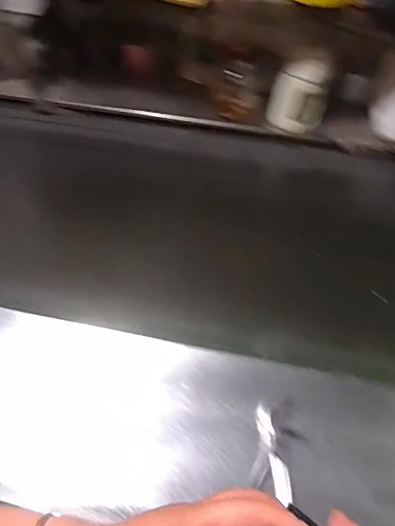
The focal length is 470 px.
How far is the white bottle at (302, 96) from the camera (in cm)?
84.9
